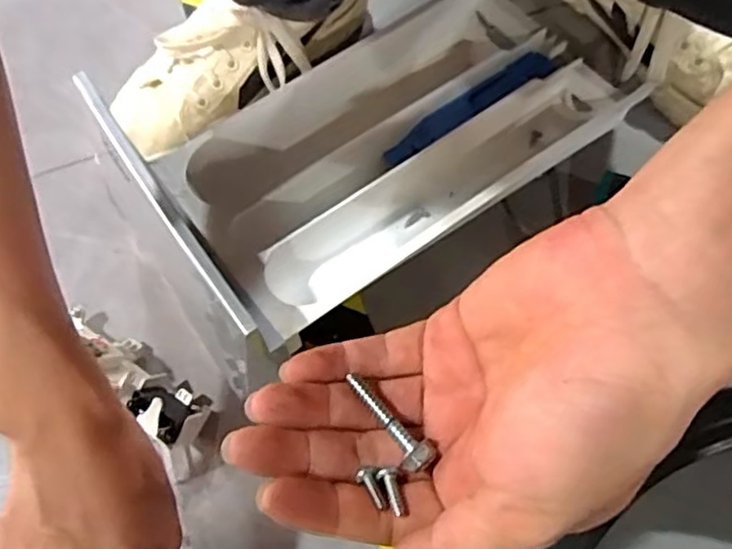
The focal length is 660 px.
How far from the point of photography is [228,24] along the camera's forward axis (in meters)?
0.491

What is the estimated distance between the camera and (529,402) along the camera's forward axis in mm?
158

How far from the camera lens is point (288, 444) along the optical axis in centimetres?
20.2

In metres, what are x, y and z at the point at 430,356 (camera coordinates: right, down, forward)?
(0.022, 0.028, 0.217)

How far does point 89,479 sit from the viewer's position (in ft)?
0.968

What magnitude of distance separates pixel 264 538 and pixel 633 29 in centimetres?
44.3

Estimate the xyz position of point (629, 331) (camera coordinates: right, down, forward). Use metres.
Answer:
(0.063, 0.014, 0.154)

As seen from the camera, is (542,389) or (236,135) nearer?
(542,389)

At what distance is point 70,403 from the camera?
293 millimetres

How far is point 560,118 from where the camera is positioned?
0.482 metres

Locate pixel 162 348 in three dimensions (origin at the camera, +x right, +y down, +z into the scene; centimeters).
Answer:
(-14.3, 5.4, 46.0)

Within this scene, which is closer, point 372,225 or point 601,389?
point 601,389

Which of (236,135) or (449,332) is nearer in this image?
(449,332)

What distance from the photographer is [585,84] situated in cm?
46.2

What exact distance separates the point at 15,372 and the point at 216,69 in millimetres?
296

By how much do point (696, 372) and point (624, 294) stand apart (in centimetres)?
2.5

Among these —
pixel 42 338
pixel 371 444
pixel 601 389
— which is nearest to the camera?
pixel 601 389

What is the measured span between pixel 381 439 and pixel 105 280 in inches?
13.62

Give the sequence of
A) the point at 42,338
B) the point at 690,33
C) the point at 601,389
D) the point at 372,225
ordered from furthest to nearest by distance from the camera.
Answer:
1. the point at 690,33
2. the point at 372,225
3. the point at 42,338
4. the point at 601,389

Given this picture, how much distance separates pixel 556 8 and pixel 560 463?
20.67 inches

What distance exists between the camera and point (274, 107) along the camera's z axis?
18.20 inches

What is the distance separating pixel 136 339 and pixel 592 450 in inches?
15.03

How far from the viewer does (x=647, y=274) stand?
0.160 m
